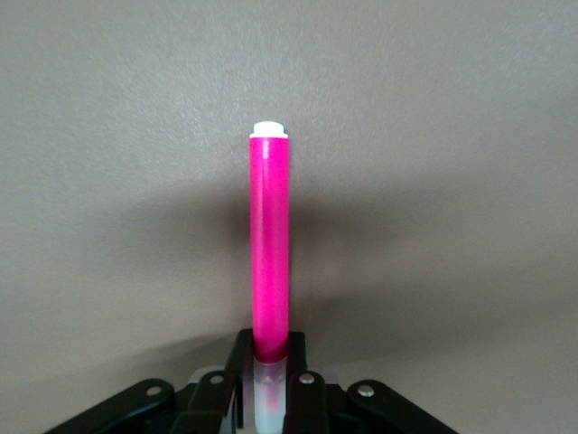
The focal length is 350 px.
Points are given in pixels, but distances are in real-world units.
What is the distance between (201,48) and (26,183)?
0.081 metres

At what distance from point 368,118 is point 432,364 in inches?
4.32

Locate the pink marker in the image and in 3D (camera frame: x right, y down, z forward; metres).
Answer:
[270, 240], at (-0.008, 0.007, 0.130)

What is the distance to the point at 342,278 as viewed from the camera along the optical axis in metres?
0.144

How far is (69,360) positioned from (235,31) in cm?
14.3

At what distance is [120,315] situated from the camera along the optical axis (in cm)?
13.8

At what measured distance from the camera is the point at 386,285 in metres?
0.146

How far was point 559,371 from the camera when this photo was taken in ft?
0.526

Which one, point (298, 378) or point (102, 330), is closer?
point (298, 378)

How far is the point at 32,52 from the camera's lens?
12.0 cm

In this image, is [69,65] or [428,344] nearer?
[69,65]

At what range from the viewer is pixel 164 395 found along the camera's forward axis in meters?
0.109

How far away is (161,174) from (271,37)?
0.065 metres

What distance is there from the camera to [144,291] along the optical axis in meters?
0.138

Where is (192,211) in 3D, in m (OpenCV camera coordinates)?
(-0.038, -0.004, 0.134)

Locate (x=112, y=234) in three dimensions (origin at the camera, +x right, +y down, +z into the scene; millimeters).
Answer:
(-69, 5, 133)

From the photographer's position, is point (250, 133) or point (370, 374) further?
point (370, 374)

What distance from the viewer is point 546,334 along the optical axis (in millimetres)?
157
